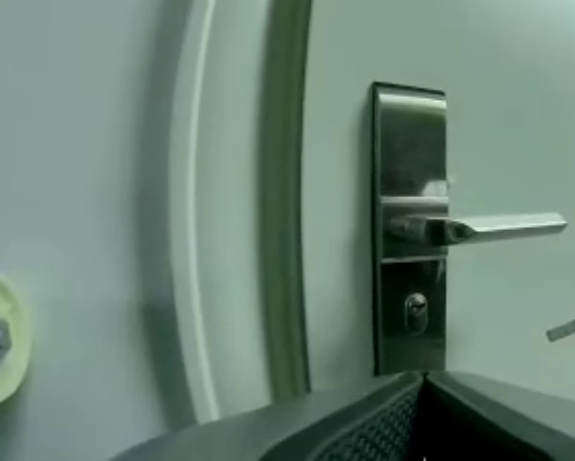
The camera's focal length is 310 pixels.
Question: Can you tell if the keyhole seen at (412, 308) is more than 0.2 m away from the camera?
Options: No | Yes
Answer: Yes

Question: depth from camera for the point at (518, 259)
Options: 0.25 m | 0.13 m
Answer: 0.25 m

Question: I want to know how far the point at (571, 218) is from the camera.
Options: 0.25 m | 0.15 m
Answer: 0.25 m

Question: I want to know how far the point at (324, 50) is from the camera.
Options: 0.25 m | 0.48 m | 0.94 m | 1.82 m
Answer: 0.25 m

